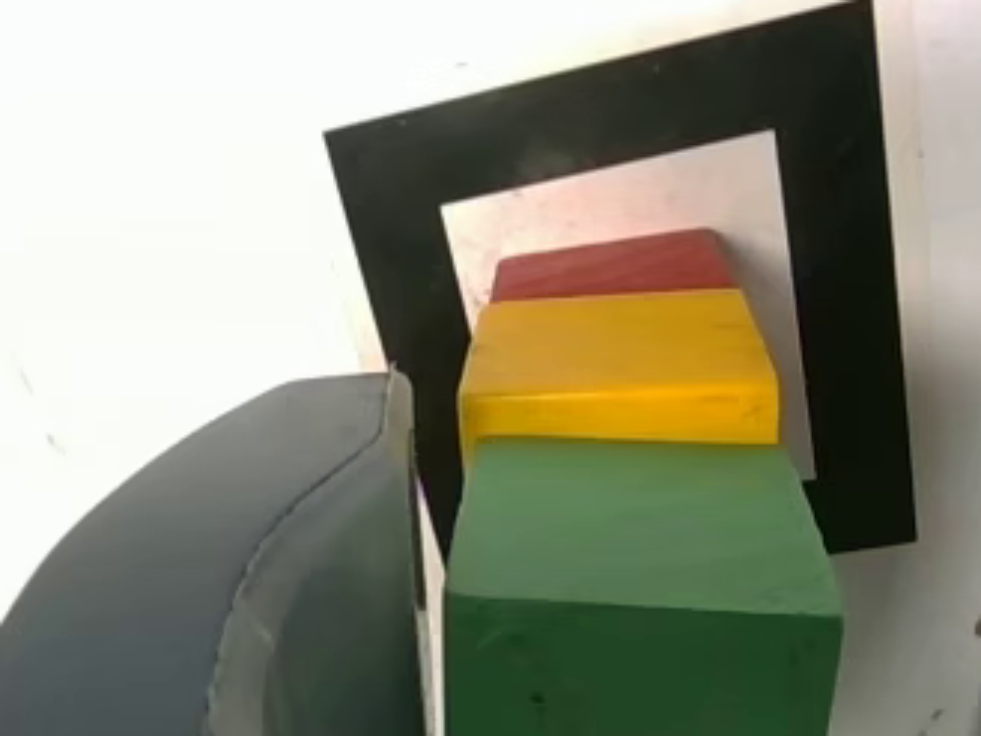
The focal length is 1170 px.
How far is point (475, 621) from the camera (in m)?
0.118
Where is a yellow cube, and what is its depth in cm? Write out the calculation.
Pixel: (633, 365)
Opposite edges: (464, 379), (771, 364)
Size in pixels = √((771 − 464)² + (379 − 364)²) = 307 px
Real size ≈ 3.9 cm
Depth = focal length × real size / size in pixels = 1170 × 3.9 / 307 = 14.9 cm
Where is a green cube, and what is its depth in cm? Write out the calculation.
Pixel: (639, 588)
Opposite edges: (447, 640), (837, 654)
Size in pixels = √((837 − 447)² + (654 − 640)²) = 390 px
Real size ≈ 3.8 cm
Depth = focal length × real size / size in pixels = 1170 × 3.8 / 390 = 11.4 cm
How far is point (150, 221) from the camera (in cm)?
22.9
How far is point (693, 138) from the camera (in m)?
0.208
